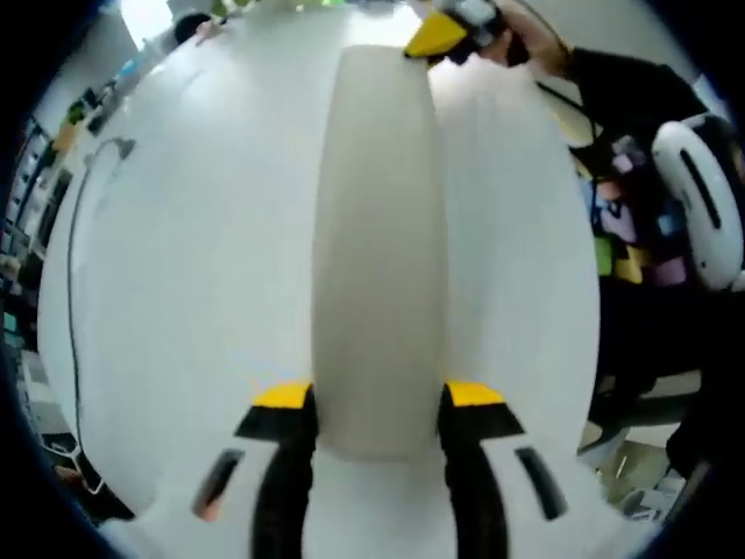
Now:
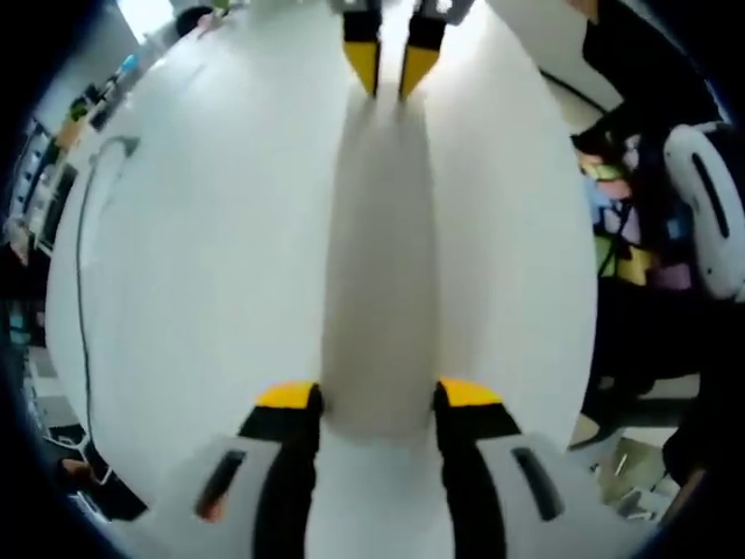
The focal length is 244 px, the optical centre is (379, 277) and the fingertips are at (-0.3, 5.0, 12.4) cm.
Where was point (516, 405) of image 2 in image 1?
[520, 407]
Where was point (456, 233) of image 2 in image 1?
[459, 234]
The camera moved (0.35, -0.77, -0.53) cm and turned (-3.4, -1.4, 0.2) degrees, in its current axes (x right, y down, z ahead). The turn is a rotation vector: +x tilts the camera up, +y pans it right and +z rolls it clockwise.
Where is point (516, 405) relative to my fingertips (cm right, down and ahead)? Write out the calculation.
Match in image 1: (520, 407)
Lens distortion: too large to triangulate
Depth by eye ≈ 13.0 cm
Right of the camera ≈ 9.3 cm
Down from the camera ≈ 8.7 cm
Offset = (right, down, depth) - fingertips = (9.3, 8.7, 13.0) - (-0.3, 5.0, 12.4) = (9.6, 3.7, 0.6) cm
Between the fingers? no
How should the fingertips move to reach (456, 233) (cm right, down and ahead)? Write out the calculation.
Match in image 1: (459, 234)
Lens distortion: small
With the camera's turn undone = (459, 234) rotated by (3.4, 1.4, -0.2) degrees = (467, 218)
Parallax in y = 218 - 233 = -15 px
Pixels from centre = 218 - 277 = -59 px
Depth = (focal length · move down - pixels from centre · move ahead) / parallax = (244 · (-0.77) - (-59) · (-0.53)) / (-15) = (-187.88 - 31.27) / (-15) = -219.15 / (-15) = 14.6 cm
Right of the camera ≈ 4.9 cm
Down from the camera ≈ -2.8 cm
Offset = (right, down, depth) - fingertips = (4.9, -2.8, 14.6) - (-0.3, 5.0, 12.4) = (5.2, -7.8, 2.2) cm
Between the fingers? no
